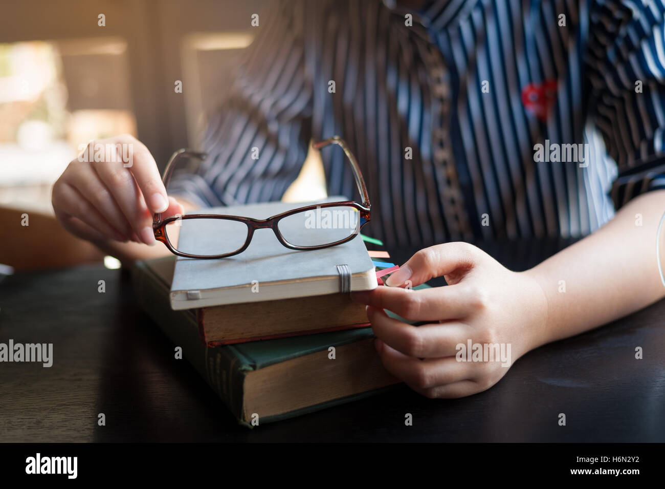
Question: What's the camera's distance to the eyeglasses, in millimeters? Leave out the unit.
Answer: 536

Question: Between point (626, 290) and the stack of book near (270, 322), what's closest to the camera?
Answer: stack of book near (270, 322)

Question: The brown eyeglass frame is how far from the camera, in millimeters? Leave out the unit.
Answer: 473

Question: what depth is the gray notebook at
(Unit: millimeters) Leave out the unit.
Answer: 456

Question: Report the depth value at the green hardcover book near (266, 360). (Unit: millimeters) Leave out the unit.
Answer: 418

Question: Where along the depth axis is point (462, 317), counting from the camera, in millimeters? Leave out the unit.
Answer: 436

